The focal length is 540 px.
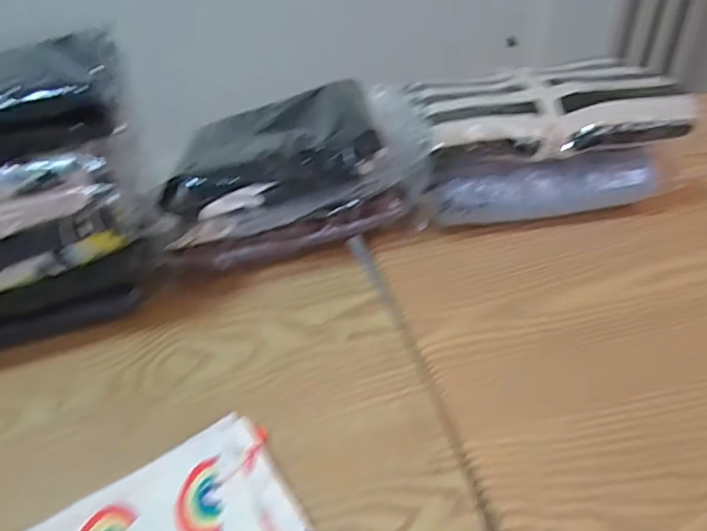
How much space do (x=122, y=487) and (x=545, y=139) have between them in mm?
460

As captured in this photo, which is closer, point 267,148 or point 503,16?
point 267,148

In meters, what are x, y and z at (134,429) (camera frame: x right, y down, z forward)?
(-0.174, 0.130, 0.415)

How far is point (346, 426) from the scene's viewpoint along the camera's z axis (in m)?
0.410

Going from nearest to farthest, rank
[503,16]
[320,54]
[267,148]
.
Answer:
[267,148]
[320,54]
[503,16]

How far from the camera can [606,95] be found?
0.532 m

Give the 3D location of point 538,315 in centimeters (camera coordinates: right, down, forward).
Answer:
(15.7, 4.3, 47.1)

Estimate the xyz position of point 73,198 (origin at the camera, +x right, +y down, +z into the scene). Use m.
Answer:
(-0.219, -0.052, 0.406)

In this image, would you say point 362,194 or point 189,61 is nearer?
point 362,194

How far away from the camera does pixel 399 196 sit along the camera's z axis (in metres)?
0.554

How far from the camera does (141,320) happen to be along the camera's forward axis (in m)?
0.495

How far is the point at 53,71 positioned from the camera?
0.399m

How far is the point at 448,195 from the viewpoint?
1.785ft

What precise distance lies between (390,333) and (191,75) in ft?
3.023

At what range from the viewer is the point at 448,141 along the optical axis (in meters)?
0.496

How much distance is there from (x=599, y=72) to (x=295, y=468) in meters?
0.486

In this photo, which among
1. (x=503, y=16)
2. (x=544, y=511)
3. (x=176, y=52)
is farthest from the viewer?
(x=503, y=16)

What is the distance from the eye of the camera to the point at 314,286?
52.7cm

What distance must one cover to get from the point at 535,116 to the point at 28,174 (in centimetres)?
43.5

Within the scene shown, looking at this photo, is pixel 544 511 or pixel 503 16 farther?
pixel 503 16

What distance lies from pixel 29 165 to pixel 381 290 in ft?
1.032

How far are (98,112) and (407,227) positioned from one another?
0.315m

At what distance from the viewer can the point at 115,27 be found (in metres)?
1.004
